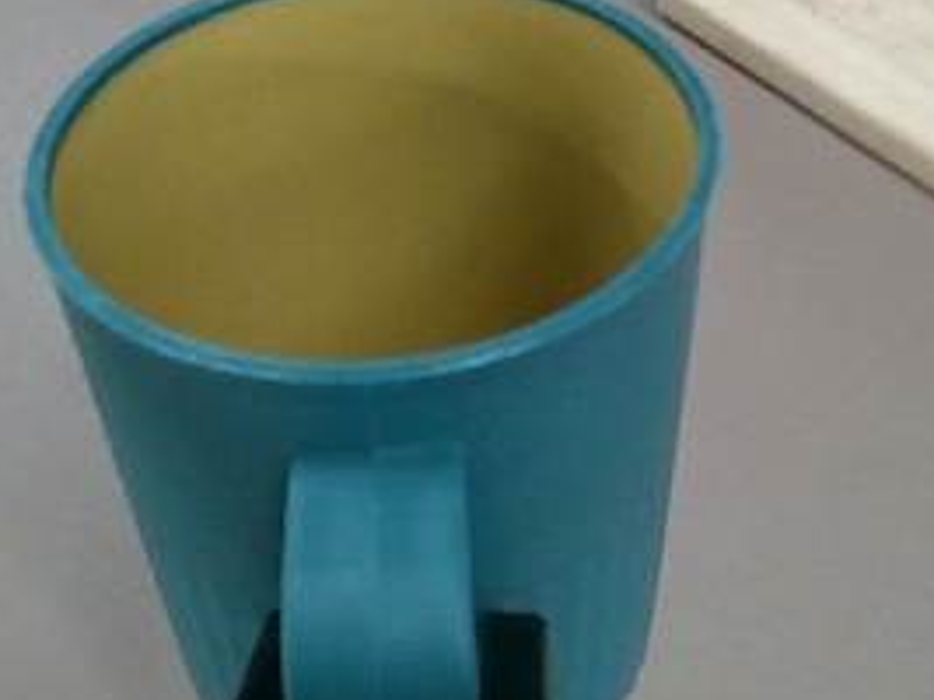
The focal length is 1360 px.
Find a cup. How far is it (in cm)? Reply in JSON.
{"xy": [362, 215], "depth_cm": 20.0}
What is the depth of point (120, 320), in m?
0.136
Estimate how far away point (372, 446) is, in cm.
13.3
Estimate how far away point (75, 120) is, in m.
0.166
